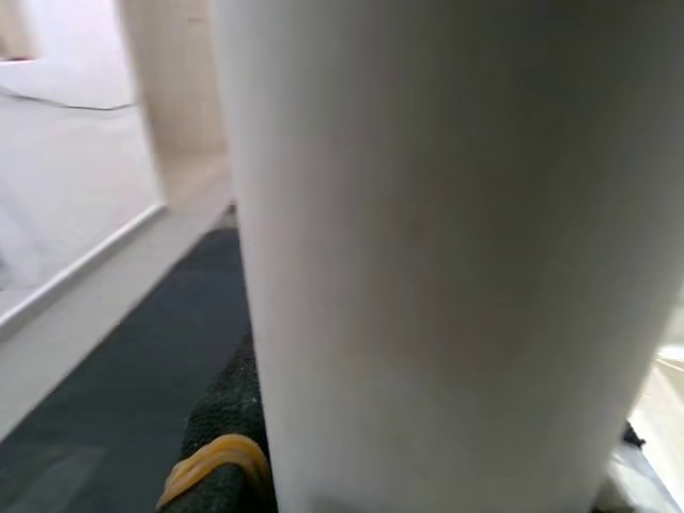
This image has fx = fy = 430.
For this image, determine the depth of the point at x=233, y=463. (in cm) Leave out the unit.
6.0

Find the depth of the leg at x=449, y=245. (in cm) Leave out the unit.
4.5

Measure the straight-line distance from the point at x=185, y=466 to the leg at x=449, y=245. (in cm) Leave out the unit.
4.7

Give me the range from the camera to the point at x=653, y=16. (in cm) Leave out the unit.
3.8

